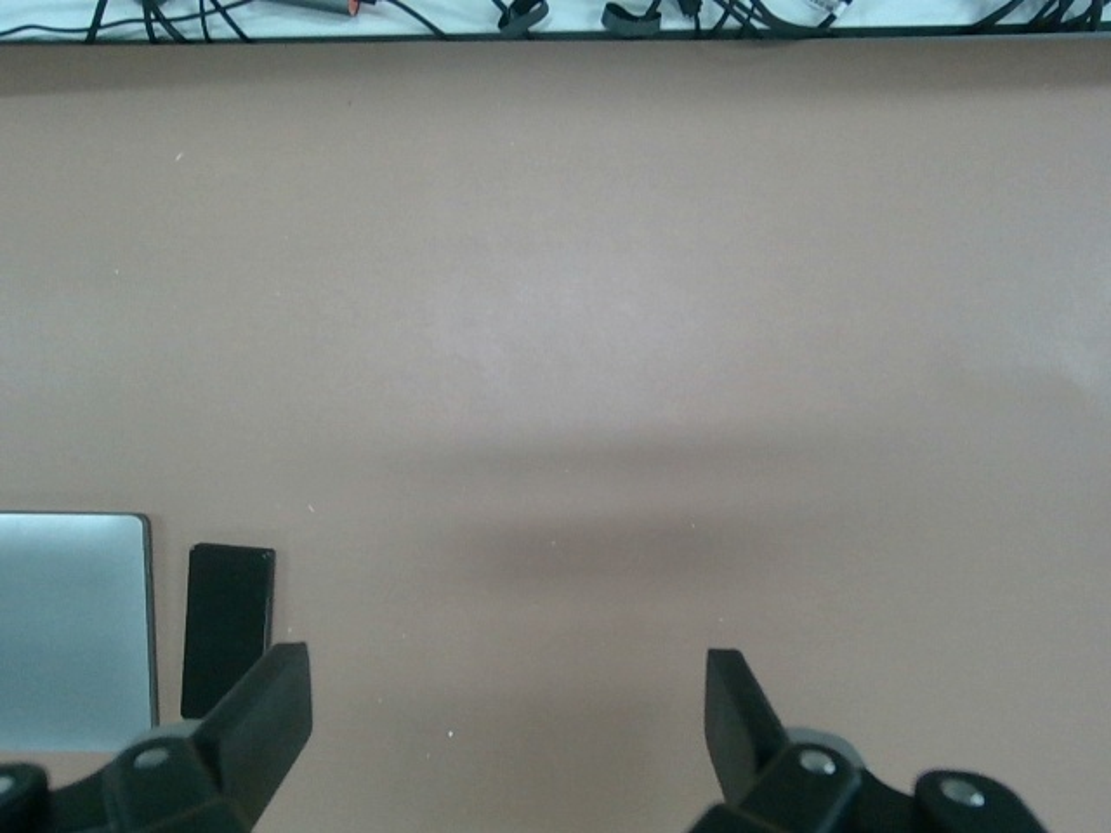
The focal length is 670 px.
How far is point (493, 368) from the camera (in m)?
0.569
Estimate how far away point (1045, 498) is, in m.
0.568
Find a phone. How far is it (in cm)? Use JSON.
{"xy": [228, 630], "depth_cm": 58.4}
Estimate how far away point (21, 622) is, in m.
0.588
